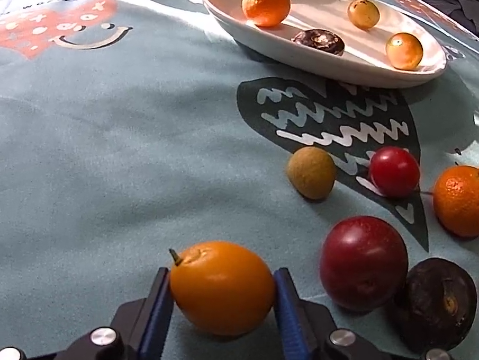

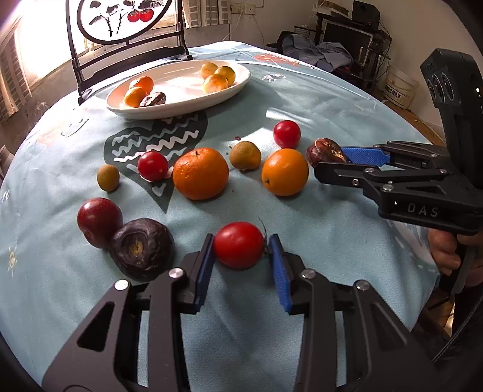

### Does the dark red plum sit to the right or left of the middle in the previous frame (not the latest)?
right

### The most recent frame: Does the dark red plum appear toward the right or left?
left

